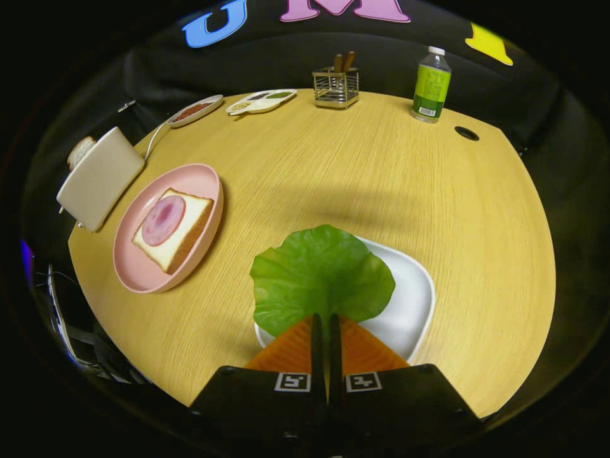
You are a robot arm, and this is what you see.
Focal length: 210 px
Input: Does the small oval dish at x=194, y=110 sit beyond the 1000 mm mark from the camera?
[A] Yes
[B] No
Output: B
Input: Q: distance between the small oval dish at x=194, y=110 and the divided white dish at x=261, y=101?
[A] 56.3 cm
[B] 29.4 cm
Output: B
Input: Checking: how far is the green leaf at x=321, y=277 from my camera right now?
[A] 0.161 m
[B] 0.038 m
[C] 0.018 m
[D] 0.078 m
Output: A
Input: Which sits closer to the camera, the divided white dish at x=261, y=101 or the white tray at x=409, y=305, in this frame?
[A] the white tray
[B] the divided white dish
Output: A
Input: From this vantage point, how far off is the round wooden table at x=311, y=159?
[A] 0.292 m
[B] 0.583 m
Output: A
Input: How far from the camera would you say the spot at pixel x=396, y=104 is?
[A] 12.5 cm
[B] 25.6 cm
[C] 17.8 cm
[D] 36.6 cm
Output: D
